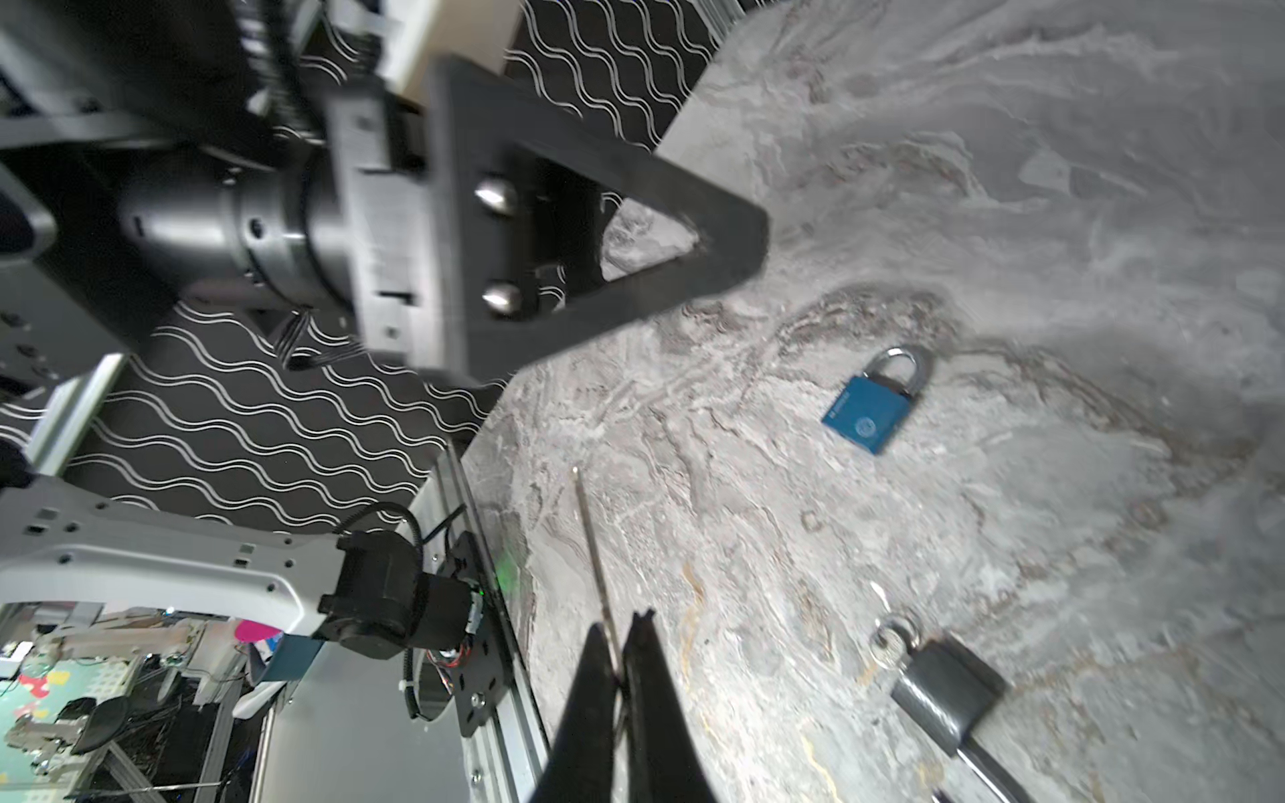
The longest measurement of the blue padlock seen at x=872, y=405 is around 0.067 meters.
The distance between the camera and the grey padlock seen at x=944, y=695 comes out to 0.191 meters.
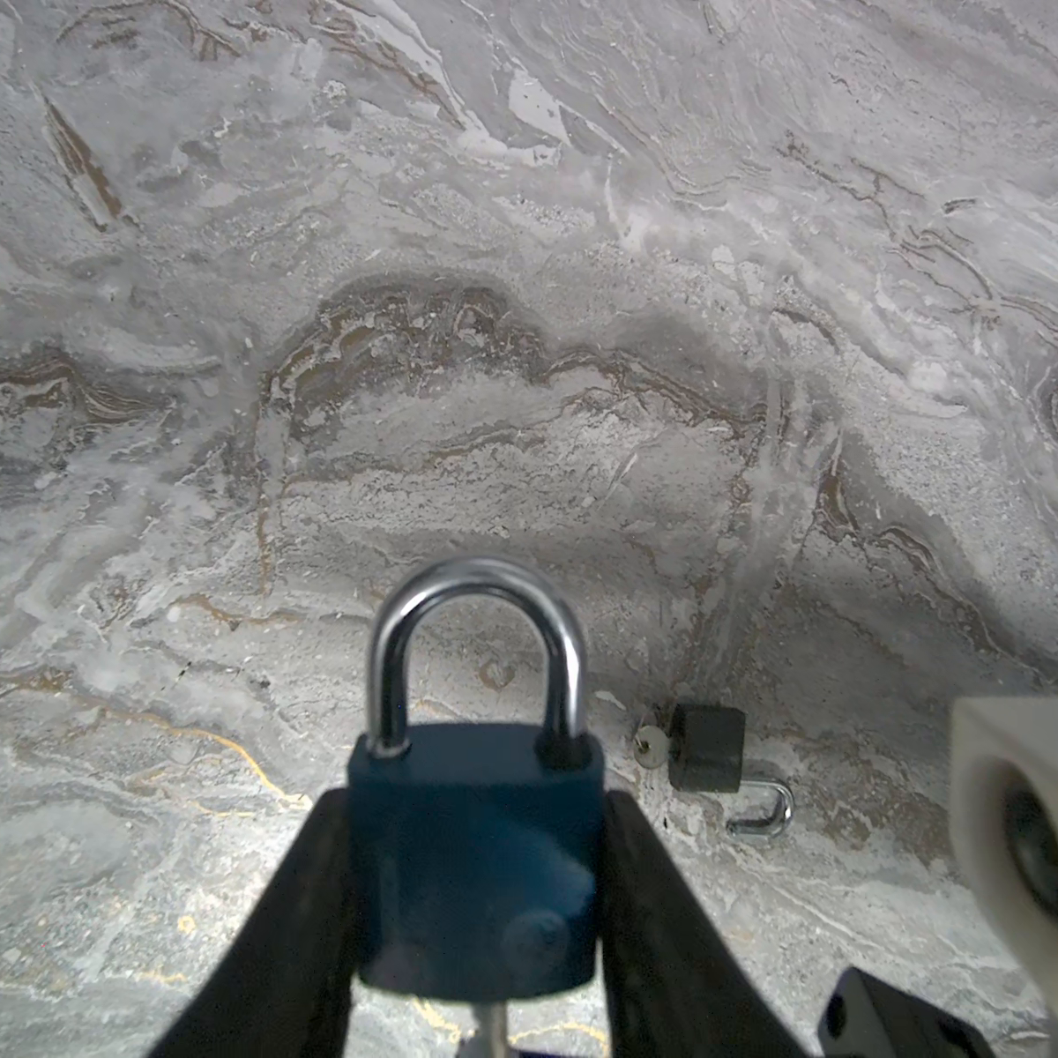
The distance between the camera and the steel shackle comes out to 0.085 meters.
